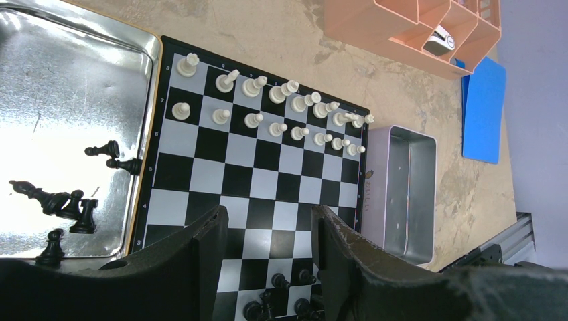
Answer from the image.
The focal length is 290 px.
Could you estimate how far the tray at pixel (x=81, y=80) is from the camera?
a) 240mm
b) 145mm
c) 88mm
d) 396mm
a
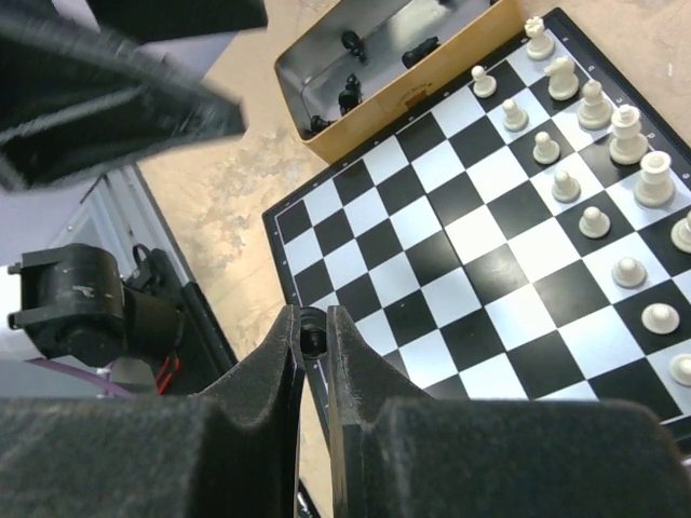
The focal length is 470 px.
Could you estimate how far the spot at pixel (x=390, y=384) is from the camera?
a) 83mm
b) 123mm
a
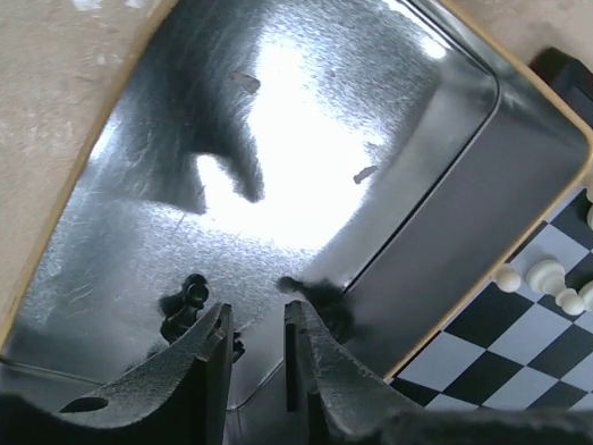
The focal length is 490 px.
Could you estimate how far the spot at pixel (x=208, y=244) is from the camera?
a) 179mm
b) 317mm
a
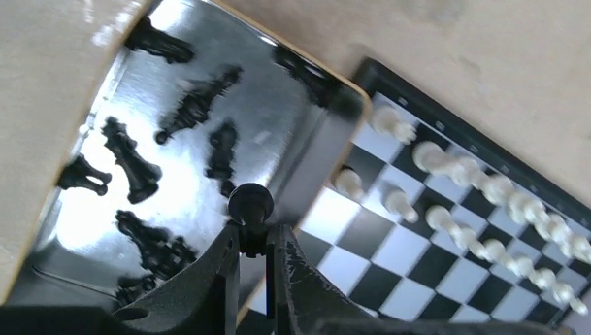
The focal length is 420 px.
Could you estimate how far the black pawn at pixel (x=250, y=207) is from the camera?
a) 90mm
b) 155mm
b
